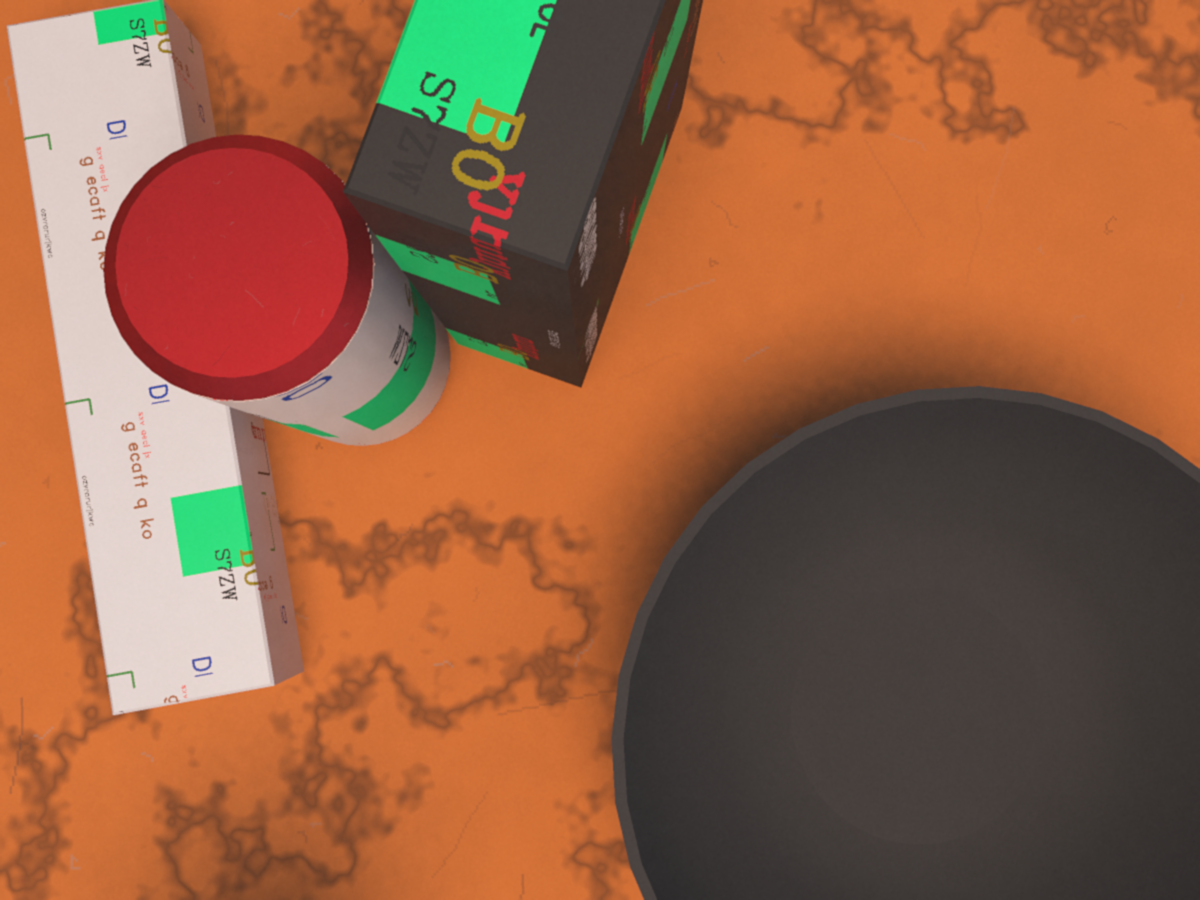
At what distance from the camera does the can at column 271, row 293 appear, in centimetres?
In camera coordinates, the can at column 271, row 293 has a depth of 23.4 centimetres.
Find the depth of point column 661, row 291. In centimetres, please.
Relative to the camera, point column 661, row 291 sits at a depth of 37.0 centimetres.
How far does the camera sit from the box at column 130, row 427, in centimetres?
The box at column 130, row 427 appears at a camera distance of 33.2 centimetres.
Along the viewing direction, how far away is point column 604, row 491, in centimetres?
Point column 604, row 491 appears at a camera distance of 36.6 centimetres.
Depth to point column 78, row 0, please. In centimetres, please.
The distance from the camera to point column 78, row 0 is 37.5 centimetres.
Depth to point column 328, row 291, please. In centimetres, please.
From the viewpoint of this photo, point column 328, row 291 is 23.4 centimetres away.
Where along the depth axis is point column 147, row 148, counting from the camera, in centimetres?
The camera sees point column 147, row 148 at a depth of 33.7 centimetres.
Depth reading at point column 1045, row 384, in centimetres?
The scene depth at point column 1045, row 384 is 36.8 centimetres.
